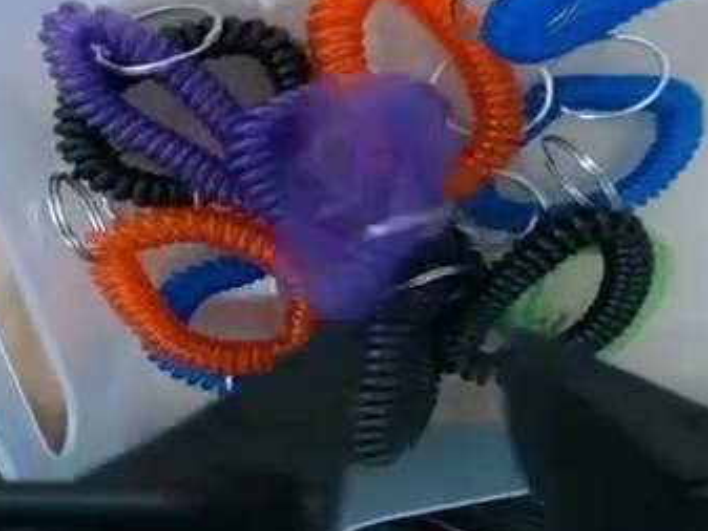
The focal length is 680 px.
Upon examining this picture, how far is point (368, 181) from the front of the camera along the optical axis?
132 millimetres

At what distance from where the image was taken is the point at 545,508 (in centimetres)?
8.9

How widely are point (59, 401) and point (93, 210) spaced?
71 mm

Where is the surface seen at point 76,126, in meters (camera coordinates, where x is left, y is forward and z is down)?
(0.057, 0.140, -0.029)

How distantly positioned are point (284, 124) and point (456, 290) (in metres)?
0.054

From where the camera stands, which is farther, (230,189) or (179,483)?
(230,189)

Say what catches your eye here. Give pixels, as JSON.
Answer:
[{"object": "blurred purple ring", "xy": [364, 187]}]

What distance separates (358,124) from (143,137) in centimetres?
4.4

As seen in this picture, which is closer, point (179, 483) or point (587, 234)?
point (179, 483)

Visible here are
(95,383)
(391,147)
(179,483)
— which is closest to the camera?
(179,483)

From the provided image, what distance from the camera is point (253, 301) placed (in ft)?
0.532

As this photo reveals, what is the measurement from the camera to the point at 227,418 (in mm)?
71

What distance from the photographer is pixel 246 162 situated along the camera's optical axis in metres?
0.133

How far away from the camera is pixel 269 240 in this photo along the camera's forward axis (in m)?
0.139

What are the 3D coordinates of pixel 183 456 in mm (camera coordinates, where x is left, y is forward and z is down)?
(16, 63, 18)

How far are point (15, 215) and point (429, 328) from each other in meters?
0.107

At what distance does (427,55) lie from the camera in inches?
5.89

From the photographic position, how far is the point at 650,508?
2.47 inches
